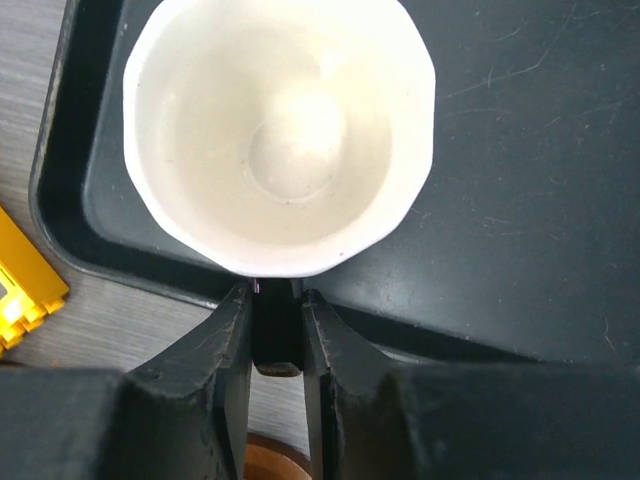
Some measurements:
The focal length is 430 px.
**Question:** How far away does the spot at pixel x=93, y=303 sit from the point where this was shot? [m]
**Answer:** ~0.23 m

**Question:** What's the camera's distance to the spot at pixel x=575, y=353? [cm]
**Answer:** ~23 cm

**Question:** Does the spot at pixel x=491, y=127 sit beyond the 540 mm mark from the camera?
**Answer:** no

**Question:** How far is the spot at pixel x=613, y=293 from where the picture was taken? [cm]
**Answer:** ~23 cm

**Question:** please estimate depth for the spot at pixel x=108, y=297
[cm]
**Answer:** ~23 cm

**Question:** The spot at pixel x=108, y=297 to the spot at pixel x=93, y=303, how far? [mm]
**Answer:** ~9 mm

